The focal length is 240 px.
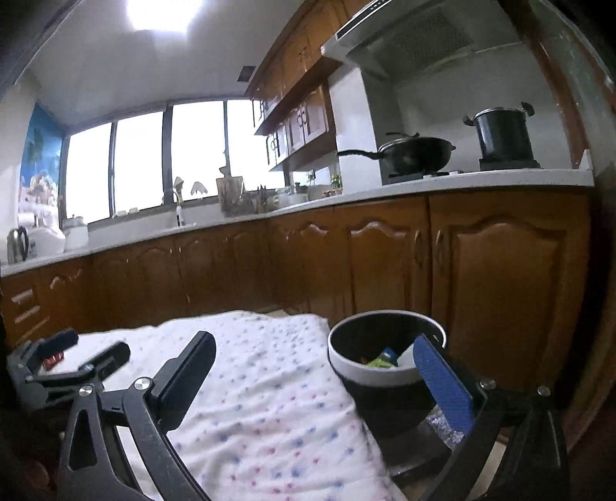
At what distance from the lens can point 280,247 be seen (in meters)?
1.607

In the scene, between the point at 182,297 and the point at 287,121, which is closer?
the point at 182,297

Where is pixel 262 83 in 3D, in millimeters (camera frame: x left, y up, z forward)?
(493, 1765, 1776)

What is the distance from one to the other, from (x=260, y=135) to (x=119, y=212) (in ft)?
5.473

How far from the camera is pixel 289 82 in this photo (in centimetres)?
134.3

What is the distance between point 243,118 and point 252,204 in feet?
3.744

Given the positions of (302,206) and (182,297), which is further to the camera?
(182,297)

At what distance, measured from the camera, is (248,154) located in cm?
232.0

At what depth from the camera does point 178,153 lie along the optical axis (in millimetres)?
1982

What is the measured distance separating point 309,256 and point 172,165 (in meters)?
1.853

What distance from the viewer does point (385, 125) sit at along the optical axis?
1.081 meters

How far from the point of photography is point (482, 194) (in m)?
0.434

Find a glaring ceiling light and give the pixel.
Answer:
[166,12]

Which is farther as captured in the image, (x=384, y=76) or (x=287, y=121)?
(x=287, y=121)

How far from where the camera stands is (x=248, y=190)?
2.253 metres

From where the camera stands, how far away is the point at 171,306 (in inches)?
58.63

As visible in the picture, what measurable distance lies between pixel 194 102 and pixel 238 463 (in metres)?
2.964

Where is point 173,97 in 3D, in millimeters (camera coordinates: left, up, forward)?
(1518, 1816, 1752)
